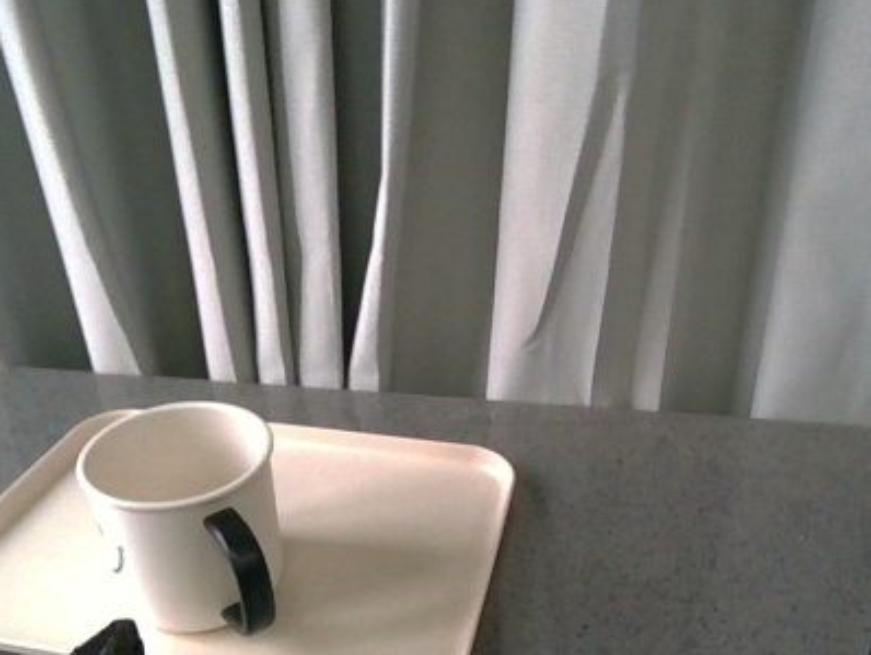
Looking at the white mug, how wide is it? 0.081 m
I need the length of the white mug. 0.117 m
